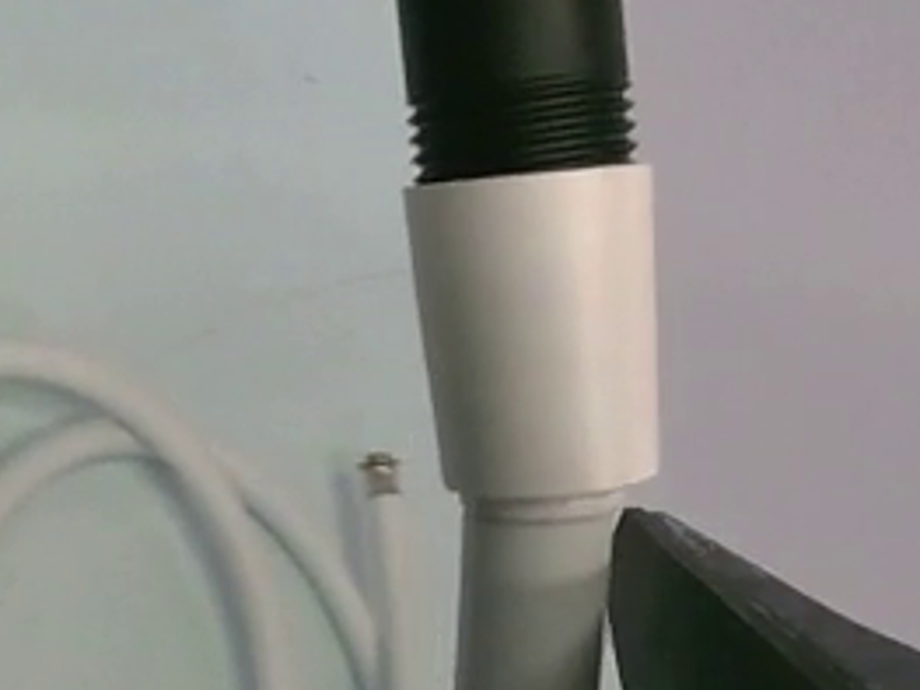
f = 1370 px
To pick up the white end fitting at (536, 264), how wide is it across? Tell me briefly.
0.8 in

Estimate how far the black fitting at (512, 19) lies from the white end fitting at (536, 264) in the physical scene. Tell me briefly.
roughly 0.8 in

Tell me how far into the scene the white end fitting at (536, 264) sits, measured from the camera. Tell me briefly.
4.7 in, roughly.

